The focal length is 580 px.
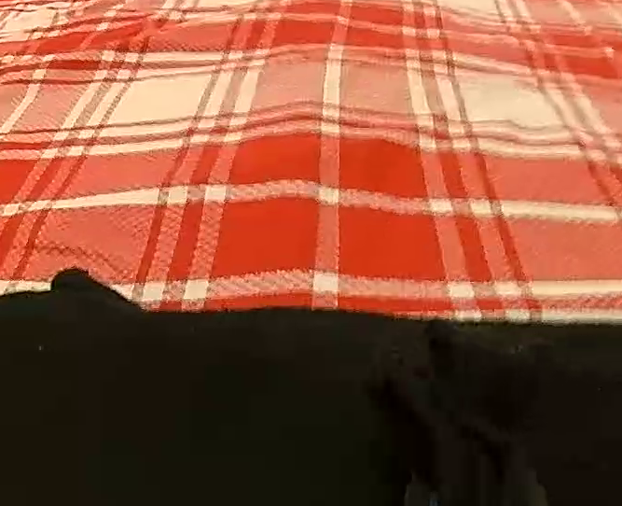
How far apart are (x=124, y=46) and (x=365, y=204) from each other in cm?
21.0

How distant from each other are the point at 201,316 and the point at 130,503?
4.7cm

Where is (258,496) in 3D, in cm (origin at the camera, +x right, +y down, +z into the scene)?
(-1.2, 4.8, 10.9)

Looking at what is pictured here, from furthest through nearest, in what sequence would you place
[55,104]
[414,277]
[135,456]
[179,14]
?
[179,14] > [55,104] > [414,277] > [135,456]

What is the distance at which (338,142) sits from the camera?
0.727 ft

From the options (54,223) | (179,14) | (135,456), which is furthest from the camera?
(179,14)

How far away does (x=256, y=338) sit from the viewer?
0.430 feet

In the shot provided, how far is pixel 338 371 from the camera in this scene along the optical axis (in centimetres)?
12.6

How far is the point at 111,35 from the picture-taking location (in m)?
0.330

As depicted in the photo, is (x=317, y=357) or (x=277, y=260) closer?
(x=317, y=357)

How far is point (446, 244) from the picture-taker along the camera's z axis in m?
0.178

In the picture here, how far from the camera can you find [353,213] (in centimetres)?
18.9

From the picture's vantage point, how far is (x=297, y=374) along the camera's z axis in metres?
0.125

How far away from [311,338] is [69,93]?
21.9 centimetres

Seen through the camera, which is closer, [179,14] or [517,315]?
[517,315]

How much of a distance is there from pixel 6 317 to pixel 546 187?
186 mm

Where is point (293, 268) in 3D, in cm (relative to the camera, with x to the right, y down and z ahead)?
(-0.5, 0.4, 17.1)

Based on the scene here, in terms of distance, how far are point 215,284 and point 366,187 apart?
0.214 ft

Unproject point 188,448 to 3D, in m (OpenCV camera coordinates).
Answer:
(-0.028, 0.040, 0.116)

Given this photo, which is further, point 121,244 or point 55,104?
point 55,104

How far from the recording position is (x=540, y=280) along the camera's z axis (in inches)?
6.49

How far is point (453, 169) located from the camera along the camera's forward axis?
20.9 centimetres
